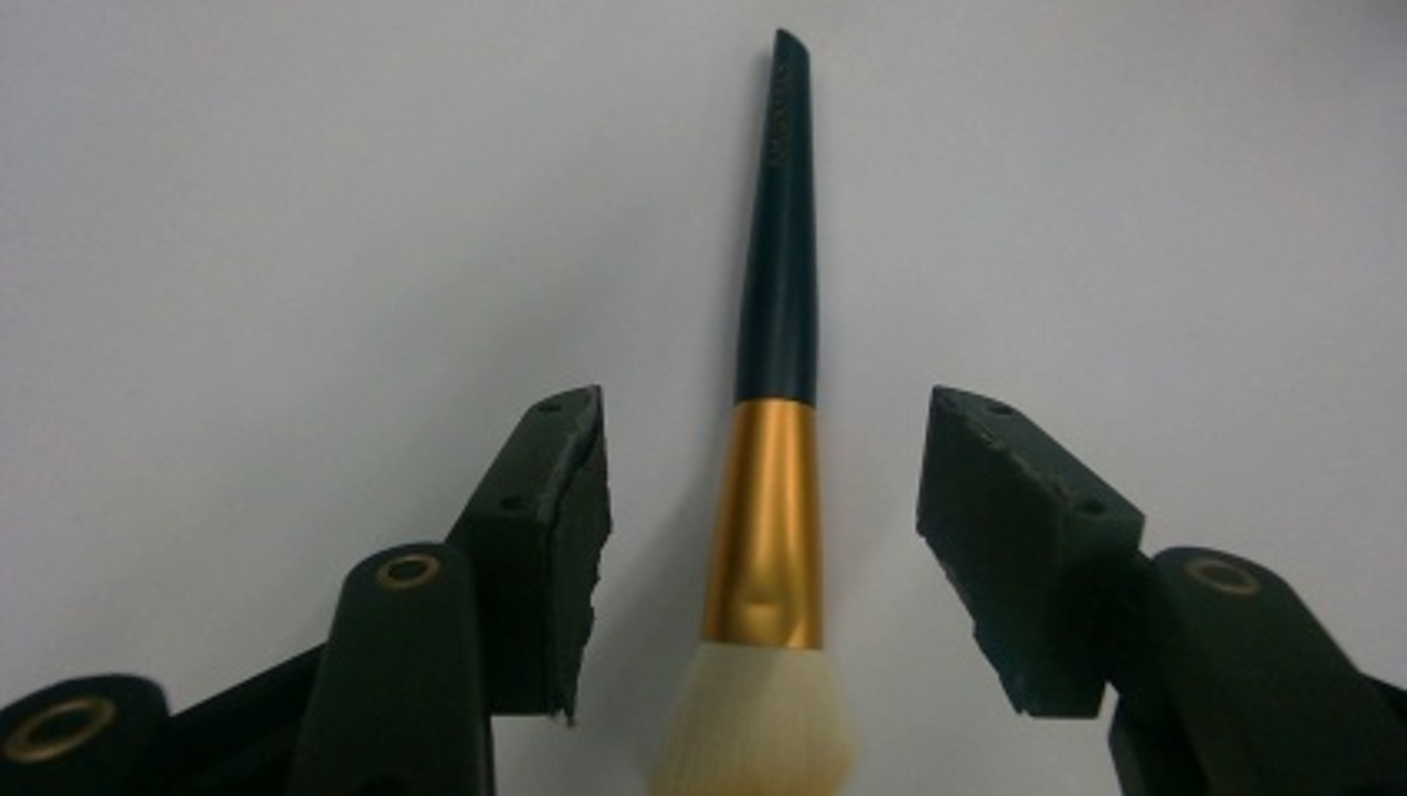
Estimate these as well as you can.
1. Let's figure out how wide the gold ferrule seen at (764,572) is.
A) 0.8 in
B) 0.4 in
A) 0.8 in
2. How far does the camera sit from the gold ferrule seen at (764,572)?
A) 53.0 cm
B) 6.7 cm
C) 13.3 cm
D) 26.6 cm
C) 13.3 cm
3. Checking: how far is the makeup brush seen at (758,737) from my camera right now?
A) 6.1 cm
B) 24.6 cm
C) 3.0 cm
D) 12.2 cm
D) 12.2 cm
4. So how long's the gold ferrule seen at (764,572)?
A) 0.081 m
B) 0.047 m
B) 0.047 m
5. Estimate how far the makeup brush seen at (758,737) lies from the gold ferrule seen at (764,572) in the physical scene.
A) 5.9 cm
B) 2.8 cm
B) 2.8 cm
